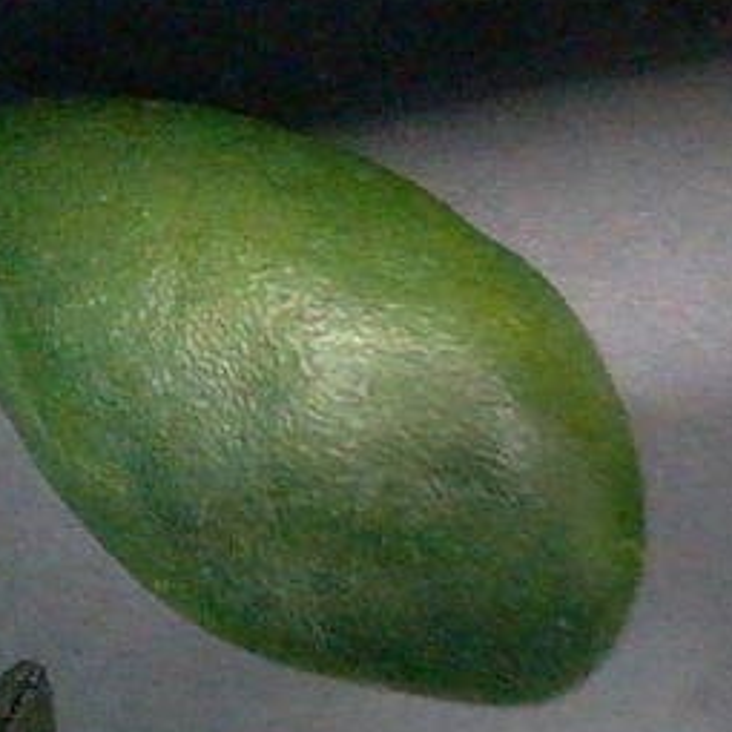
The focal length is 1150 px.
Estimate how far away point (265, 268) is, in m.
0.11
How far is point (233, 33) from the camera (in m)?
0.16
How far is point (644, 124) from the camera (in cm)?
16.2
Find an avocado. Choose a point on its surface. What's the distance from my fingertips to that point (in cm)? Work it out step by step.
Where the fingertips would meet: pixel (518, 712), depth ≈ 10.0 cm
Avocado: pixel (288, 397), depth ≈ 11.1 cm
Forward = object depth − fingertip depth = 11.1 − 10.0 = 1.1 cm
Right of the fingertips ≈ -2.1 cm
Down from the fingertips ≈ -2.8 cm
Distance = √(forward² + right² + down²) = √(1.1² + (-2.1)² + (-2.8)²) = 3.7 cm
